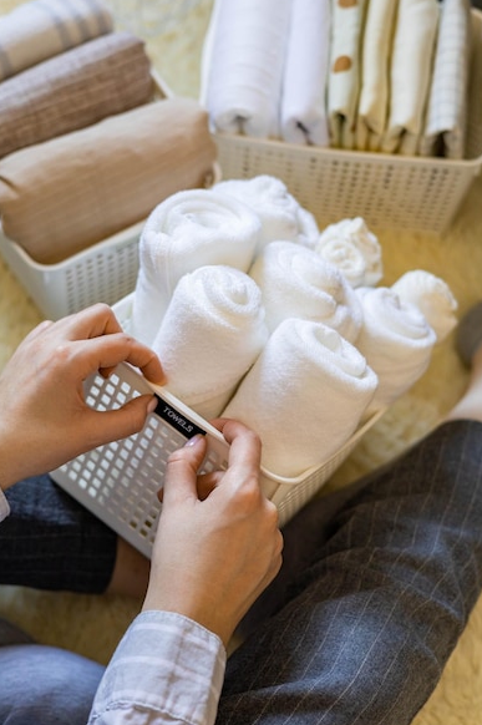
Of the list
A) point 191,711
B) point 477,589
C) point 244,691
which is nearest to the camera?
point 191,711

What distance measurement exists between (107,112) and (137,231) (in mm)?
187

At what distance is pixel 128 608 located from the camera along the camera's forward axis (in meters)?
1.03

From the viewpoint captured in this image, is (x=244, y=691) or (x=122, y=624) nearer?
(x=244, y=691)

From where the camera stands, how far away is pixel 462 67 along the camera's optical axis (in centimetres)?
118

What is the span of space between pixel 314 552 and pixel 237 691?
0.86ft

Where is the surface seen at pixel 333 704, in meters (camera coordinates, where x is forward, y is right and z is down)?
(0.73, 0.08, 0.30)

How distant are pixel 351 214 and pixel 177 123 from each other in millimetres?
370

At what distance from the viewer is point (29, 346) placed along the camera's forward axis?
0.74 metres

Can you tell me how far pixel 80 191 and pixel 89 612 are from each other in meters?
0.53

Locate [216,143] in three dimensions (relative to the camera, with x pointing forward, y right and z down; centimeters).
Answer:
(117, -4, -32)

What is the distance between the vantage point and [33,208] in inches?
37.8

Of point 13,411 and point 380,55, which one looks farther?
point 380,55

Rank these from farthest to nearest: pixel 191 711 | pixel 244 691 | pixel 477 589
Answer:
pixel 477 589, pixel 244 691, pixel 191 711

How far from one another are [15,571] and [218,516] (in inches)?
14.0

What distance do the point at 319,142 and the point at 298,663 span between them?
0.73 metres

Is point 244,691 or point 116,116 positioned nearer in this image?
point 244,691

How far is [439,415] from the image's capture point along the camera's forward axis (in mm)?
1201

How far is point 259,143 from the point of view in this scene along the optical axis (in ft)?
3.82

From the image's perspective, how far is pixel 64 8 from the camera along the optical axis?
3.63ft

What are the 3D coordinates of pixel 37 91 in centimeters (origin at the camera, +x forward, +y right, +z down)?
(102, -26, -34)

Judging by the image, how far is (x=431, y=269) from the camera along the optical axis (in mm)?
1307

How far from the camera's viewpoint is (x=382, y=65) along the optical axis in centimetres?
116
